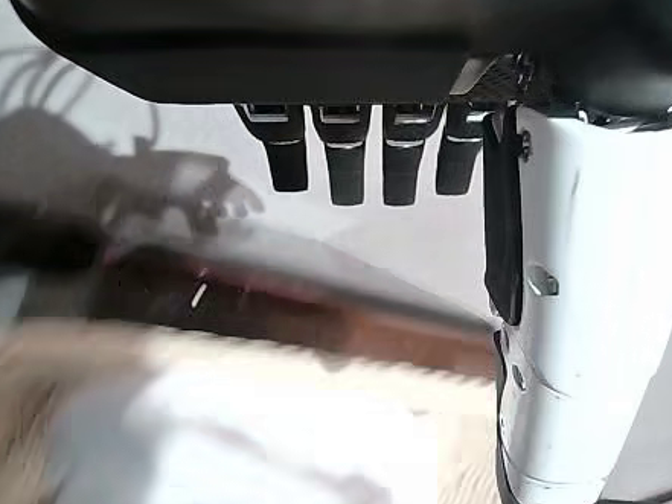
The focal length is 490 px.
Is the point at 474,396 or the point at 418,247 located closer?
the point at 474,396

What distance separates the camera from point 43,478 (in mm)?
222

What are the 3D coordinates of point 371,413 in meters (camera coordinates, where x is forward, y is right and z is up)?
(0.243, 0.018, -0.079)

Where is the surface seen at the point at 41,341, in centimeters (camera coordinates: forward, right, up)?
(19.1, -10.6, -3.3)

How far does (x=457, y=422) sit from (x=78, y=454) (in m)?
0.20

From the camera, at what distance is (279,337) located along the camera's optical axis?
28.2cm

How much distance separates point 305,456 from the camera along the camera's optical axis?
0.23 meters

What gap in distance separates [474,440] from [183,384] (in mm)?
213

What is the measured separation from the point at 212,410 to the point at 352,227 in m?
0.44

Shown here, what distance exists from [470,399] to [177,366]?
0.520ft

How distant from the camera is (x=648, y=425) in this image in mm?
1047

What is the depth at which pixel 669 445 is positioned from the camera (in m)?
1.09

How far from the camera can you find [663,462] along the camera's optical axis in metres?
1.08

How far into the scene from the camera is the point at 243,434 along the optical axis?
0.724 ft

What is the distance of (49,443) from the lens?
8.65 inches

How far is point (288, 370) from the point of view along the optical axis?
218 mm

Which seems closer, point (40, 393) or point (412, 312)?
point (40, 393)

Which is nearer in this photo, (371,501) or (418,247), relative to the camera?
(371,501)

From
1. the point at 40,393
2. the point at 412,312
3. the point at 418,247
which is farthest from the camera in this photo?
the point at 418,247

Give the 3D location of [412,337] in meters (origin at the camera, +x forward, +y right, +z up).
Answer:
(0.326, 0.052, -0.057)

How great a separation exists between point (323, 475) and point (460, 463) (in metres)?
0.13

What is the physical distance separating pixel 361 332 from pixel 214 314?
3.66 inches

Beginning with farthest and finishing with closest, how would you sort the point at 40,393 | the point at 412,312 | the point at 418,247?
the point at 418,247 > the point at 412,312 > the point at 40,393
